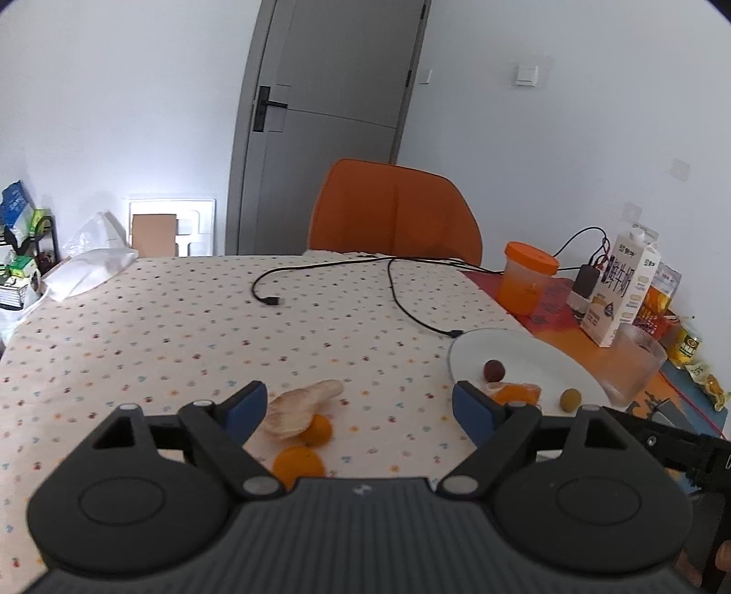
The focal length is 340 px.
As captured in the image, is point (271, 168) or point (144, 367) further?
point (271, 168)

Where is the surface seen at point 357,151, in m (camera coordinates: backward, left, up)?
(-1.679, 0.022, 0.819)

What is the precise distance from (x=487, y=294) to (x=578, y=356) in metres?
0.20

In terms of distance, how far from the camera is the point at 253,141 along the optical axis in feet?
4.75

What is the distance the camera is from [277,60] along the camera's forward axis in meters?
1.27

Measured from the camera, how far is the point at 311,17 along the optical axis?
1.20 metres

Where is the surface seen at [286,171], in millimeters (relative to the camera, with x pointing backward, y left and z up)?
(-1596, 378, 676)

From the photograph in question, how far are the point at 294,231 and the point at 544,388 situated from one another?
161.8 cm

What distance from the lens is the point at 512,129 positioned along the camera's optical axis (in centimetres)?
102.2

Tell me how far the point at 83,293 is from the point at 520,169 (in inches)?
48.48

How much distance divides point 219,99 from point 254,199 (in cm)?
55.1

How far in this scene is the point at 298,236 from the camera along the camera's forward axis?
1.81 meters

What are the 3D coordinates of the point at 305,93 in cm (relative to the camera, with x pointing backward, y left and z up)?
(-141.6, 27.3, 103.3)

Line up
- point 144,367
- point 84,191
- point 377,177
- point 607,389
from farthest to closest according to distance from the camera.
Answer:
point 84,191, point 377,177, point 607,389, point 144,367

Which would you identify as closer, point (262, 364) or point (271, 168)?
point (262, 364)

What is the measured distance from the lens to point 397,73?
59.55 inches

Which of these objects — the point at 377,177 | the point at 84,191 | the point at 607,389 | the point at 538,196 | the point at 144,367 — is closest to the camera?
the point at 144,367

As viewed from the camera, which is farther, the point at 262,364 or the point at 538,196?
the point at 538,196

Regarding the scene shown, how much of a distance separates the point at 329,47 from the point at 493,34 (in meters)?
0.79

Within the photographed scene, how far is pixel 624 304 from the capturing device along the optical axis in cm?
45.9

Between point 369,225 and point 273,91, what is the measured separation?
1.09 meters

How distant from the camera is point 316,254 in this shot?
65.6 cm

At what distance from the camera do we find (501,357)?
38.0cm
